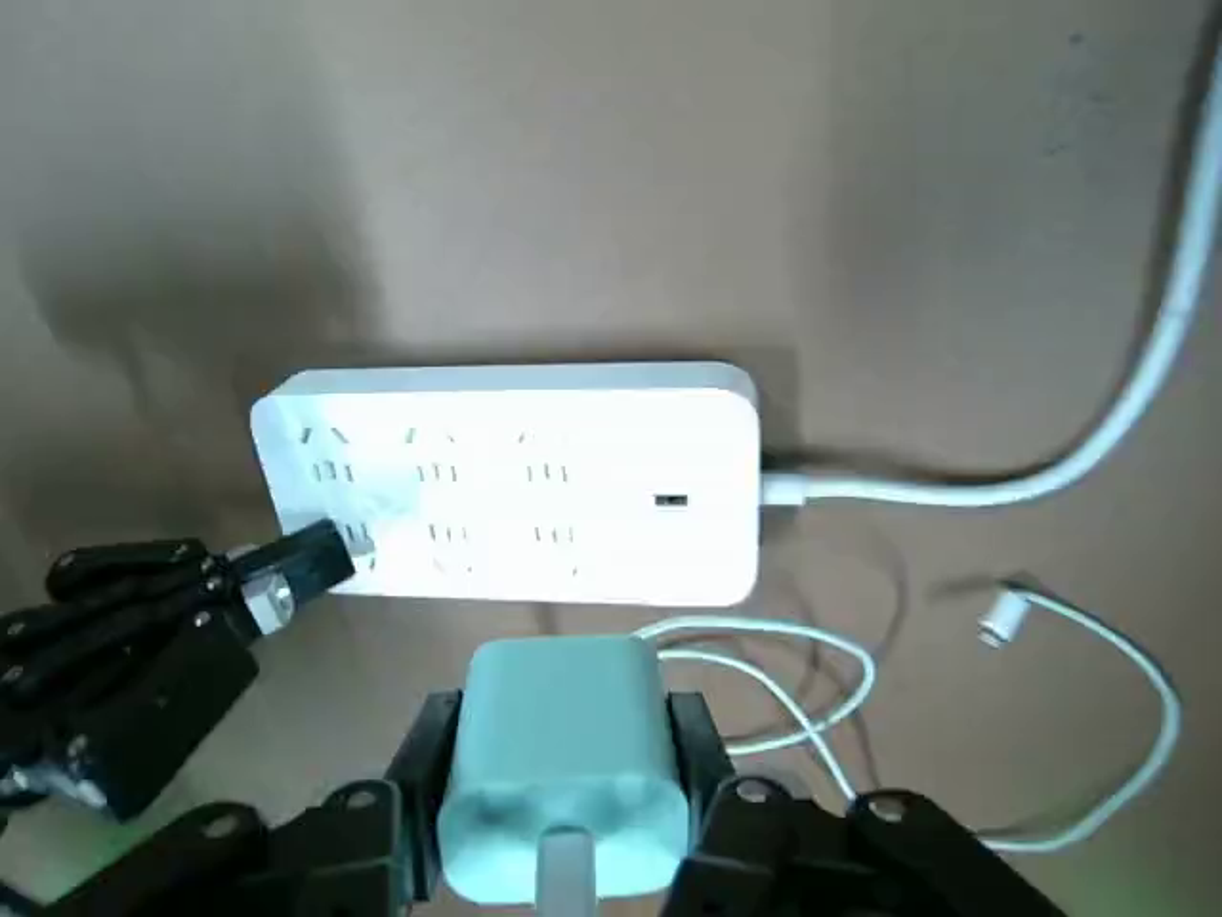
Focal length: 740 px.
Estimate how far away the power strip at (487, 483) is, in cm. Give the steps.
Physical span ≈ 18.2 cm
Opposite edges: (268, 483), (758, 483)
Apparent span = 758 - 268 = 490 px
Distance from the camera = focal length × physical span / apparent span = 740 × 18.2 / 490 = 27.5 cm
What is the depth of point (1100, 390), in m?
0.25
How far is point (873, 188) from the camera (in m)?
0.23
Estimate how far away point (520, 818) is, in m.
0.12
